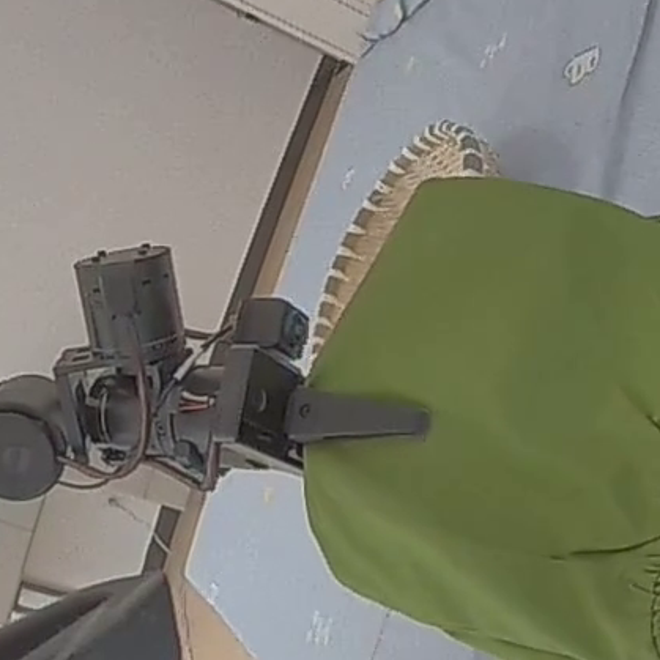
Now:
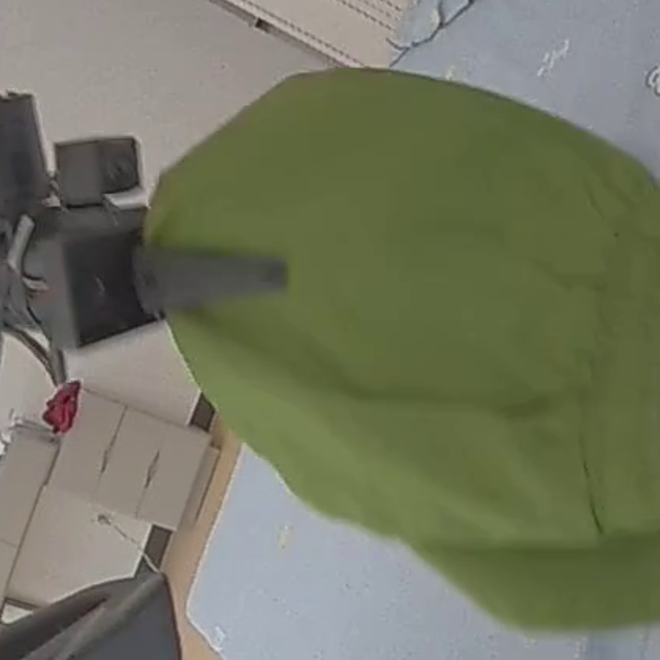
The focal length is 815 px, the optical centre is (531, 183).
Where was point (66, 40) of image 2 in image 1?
[62, 43]
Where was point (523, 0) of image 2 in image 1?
out of view
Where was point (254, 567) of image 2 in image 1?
[242, 526]
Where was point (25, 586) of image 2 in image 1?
[40, 571]
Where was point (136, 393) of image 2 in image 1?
hidden
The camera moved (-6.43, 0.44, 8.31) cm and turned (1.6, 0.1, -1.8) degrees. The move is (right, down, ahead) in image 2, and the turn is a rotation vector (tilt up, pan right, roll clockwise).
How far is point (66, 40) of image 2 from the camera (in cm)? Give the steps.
Same point in image 1: (62, 43)
Lens distortion: too large to triangulate
Depth by eye ≈ 319.2 cm
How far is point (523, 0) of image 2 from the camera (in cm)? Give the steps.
Same point in image 1: out of view, so can't triangulate
Depth by eye ≈ 101.1 cm
